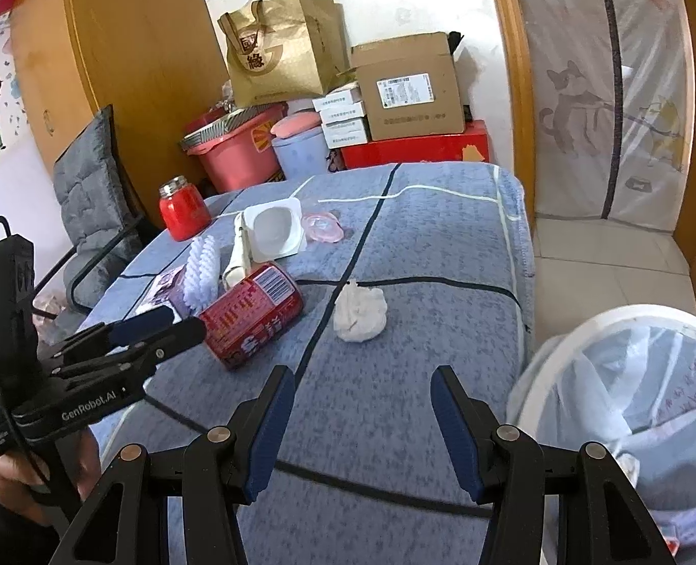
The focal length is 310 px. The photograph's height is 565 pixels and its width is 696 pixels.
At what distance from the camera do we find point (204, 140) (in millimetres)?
785

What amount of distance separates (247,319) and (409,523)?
6.78 inches

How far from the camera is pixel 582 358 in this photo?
0.172 metres

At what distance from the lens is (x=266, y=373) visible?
223mm

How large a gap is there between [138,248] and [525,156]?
1068mm

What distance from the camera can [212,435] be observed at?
0.236 ft

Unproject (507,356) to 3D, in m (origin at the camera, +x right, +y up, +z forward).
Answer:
(0.105, -0.048, 0.184)

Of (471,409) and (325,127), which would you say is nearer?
(471,409)

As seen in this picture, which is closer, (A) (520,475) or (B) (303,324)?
(A) (520,475)

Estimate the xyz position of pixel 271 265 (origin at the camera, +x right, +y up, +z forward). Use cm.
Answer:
(-6.1, 1.3, 24.4)

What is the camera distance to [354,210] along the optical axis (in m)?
0.386

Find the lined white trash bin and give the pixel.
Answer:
(668,316)

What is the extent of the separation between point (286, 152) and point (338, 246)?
0.645 metres

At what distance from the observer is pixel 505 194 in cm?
35.2

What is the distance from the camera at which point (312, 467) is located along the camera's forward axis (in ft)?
0.510

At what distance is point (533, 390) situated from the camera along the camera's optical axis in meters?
0.153

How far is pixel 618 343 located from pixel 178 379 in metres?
0.373

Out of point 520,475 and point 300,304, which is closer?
point 520,475

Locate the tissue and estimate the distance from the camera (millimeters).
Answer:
(359, 316), 209 millimeters
